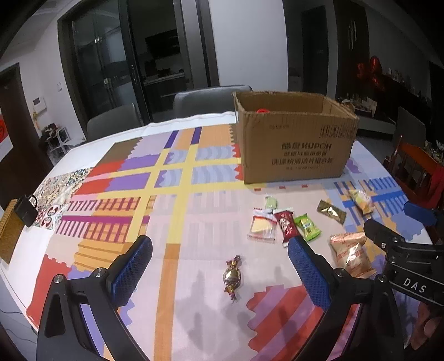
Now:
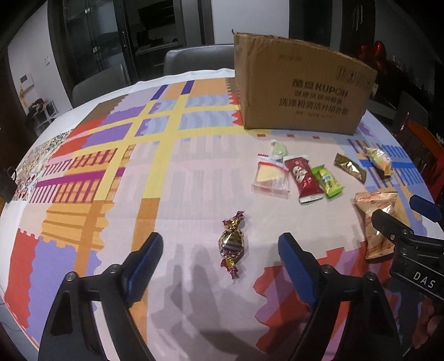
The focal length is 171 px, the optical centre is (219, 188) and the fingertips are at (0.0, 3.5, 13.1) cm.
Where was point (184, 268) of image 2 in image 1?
[198, 293]
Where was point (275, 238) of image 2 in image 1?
[264, 273]
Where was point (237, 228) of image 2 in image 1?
[235, 267]
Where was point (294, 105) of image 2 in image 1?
[284, 163]
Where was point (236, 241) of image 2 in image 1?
[234, 275]
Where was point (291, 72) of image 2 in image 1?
[280, 137]
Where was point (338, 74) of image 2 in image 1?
[322, 132]
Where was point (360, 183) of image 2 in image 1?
[339, 224]
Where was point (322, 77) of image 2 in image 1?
[307, 137]
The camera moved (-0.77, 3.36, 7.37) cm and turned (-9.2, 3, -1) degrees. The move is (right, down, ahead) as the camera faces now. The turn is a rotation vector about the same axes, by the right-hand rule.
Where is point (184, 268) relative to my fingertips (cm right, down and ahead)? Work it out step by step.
In image 1: (198, 293)
Lens distortion: too large to triangulate
Depth ≈ 14.2 cm
Right of the camera ≈ -3.3 cm
Down from the camera ≈ 7.3 cm
From the fingertips = (right, down, depth) - fingertips = (-3.3, 7.3, 14.2) - (0.0, 3.5, 13.1) = (-3.3, 3.8, 1.1) cm
Between the fingers? no
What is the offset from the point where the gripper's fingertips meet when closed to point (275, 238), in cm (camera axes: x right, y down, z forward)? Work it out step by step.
In image 1: (264, 273)
Lens distortion: noticeable, but triangulation still works here
With the camera's turn undone = (264, 273) rotated by (9.2, -3, 1) degrees = (251, 241)
Shift in x = 251 - 275 = -24 px
Pixels from centre = 251 - 219 = 32 px
Depth = (focal length * move right - pixels from centre * move ahead) / shift = (171 * (-0.77) - 32 * 7.37) / (-24) = (-131.67 - 235.84) / (-24) = -367.51 / (-24) = 15.3 cm
Right of the camera ≈ 5.4 cm
Down from the camera ≈ 4.8 cm
From the fingertips = (right, down, depth) - fingertips = (5.4, 4.8, 15.3) - (0.0, 3.5, 13.1) = (5.4, 1.3, 2.2) cm
Between the fingers? no
